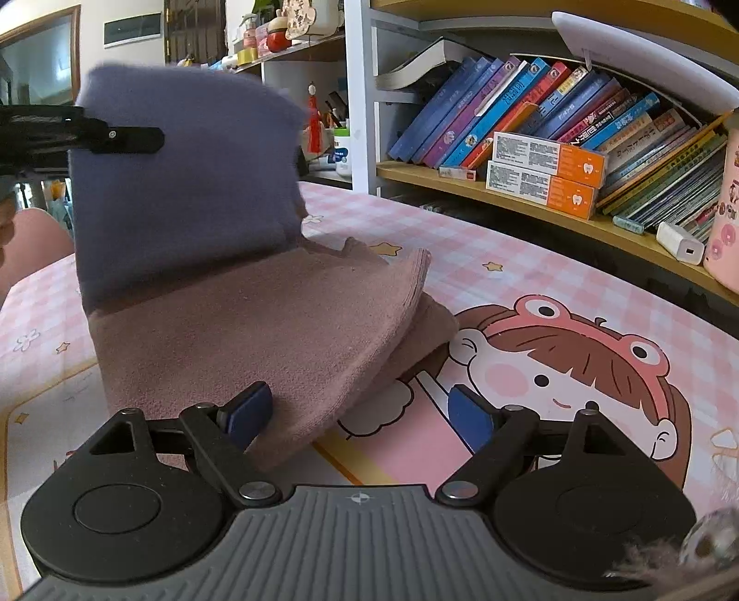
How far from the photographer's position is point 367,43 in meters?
0.41

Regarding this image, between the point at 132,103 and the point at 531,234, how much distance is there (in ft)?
1.46

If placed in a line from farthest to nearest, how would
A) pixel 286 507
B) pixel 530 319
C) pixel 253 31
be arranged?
1. pixel 253 31
2. pixel 530 319
3. pixel 286 507

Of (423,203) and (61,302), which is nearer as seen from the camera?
(61,302)

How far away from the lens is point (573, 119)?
0.32 m

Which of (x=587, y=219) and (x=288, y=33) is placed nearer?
(x=587, y=219)

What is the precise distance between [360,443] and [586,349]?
0.17 meters

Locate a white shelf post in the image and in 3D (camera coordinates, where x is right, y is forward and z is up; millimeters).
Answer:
(358, 93), at (2, 459, 330)

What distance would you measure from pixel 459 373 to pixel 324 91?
94.0cm

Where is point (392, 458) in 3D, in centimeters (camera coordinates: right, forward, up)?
(1.7, 14.8, -7.0)

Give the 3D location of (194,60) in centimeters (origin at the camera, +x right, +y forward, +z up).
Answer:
(-95.0, 146.8, 144.3)

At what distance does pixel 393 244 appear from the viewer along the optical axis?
358 millimetres

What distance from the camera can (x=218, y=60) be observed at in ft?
4.17

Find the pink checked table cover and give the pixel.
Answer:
(508,258)

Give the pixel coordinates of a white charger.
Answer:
[679,243]

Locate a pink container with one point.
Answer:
(729, 208)

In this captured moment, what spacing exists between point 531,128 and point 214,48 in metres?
1.69

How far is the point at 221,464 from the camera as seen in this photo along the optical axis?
0.06 metres

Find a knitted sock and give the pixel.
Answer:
(259, 333)

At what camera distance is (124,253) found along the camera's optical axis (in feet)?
0.62

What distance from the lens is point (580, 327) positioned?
225 mm

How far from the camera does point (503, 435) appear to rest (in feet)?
0.24
